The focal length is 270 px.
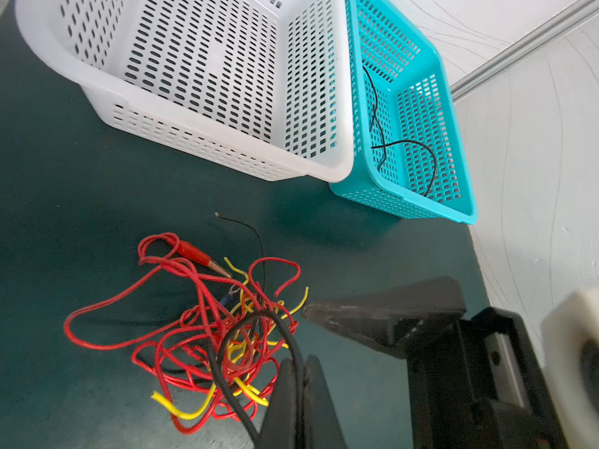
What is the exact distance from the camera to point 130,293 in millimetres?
231

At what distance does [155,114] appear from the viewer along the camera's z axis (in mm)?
177

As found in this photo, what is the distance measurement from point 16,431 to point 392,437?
0.376m

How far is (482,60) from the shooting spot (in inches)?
25.70

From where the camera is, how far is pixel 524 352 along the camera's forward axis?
0.394ft

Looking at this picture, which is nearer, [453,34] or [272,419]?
[272,419]

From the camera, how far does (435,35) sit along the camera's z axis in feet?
1.878

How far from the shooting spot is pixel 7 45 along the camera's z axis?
8.78 inches

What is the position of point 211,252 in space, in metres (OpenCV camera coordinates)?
(-0.090, 0.027, 0.281)

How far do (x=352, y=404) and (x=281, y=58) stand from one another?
1.494 ft

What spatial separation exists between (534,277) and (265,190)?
2.009 feet

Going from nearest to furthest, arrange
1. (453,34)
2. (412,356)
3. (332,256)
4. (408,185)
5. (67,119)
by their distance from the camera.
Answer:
(412,356), (67,119), (332,256), (408,185), (453,34)

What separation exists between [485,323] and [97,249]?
27.2cm

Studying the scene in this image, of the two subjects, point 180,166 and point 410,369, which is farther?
point 180,166

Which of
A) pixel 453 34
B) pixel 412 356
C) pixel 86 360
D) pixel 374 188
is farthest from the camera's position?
pixel 453 34

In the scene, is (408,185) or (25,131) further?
(408,185)

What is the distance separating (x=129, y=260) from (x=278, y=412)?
220 millimetres

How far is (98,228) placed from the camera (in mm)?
229

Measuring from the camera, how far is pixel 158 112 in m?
0.178

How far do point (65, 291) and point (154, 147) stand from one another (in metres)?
0.142

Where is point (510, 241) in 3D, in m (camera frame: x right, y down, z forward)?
(0.475, 0.036, 0.625)

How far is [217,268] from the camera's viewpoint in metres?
0.273

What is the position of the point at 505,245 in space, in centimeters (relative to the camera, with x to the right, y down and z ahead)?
(46.9, 4.4, 63.3)
